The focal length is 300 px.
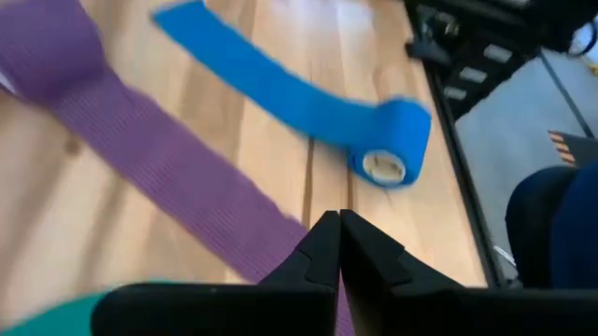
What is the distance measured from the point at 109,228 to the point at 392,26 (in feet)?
1.124

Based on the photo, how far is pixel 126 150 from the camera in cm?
18.0

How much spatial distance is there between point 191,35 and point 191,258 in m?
0.178

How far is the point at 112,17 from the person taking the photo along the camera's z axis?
0.740 feet

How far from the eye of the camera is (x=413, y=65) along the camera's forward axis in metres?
0.320

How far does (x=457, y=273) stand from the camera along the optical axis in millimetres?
212

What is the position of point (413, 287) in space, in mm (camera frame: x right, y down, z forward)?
(21, 21, 55)

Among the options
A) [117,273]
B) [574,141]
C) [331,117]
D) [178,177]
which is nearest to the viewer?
[117,273]

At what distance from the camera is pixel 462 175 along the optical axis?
0.859 ft

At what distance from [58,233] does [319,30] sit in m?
0.267

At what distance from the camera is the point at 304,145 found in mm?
224

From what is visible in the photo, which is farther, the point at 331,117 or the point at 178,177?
the point at 331,117

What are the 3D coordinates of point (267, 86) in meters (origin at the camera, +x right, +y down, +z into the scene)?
(-0.027, -0.067, 0.239)

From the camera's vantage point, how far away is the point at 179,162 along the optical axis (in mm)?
187

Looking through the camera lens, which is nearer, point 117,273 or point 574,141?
point 117,273

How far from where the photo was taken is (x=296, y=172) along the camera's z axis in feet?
0.692

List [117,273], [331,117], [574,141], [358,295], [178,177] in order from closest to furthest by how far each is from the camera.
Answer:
[358,295] < [117,273] < [178,177] < [331,117] < [574,141]

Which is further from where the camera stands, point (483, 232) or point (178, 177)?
point (483, 232)

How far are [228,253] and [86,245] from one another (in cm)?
7.1

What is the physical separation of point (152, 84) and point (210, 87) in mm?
39

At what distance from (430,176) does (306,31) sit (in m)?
0.178

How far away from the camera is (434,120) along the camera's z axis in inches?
11.31

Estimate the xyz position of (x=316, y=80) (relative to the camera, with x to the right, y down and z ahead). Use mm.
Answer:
(13, -78, 262)
